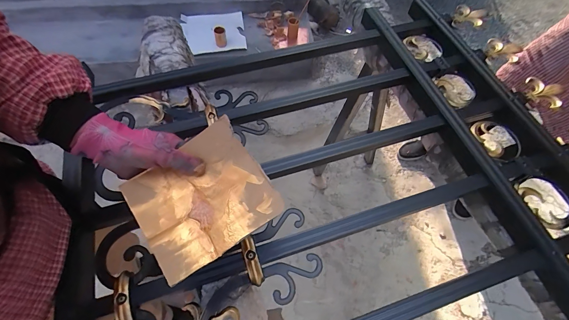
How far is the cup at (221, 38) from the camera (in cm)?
132.1
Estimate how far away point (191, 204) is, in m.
0.33
